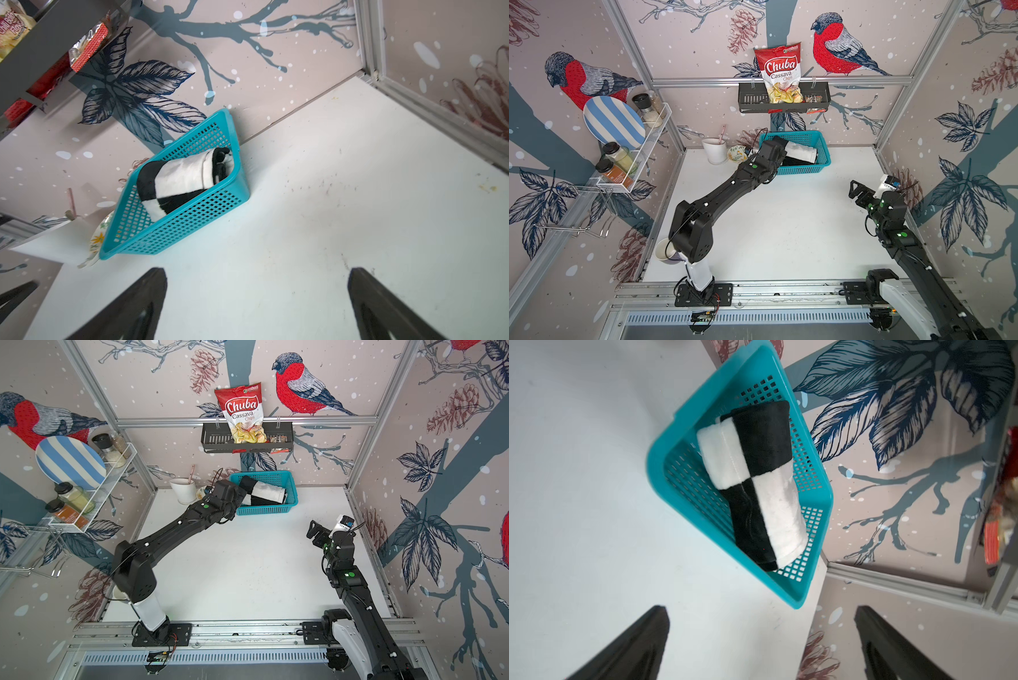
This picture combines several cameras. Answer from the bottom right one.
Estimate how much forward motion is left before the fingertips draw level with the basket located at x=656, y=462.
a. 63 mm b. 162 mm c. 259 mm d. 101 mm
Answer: d.
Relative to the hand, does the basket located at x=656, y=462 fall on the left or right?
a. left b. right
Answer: a.
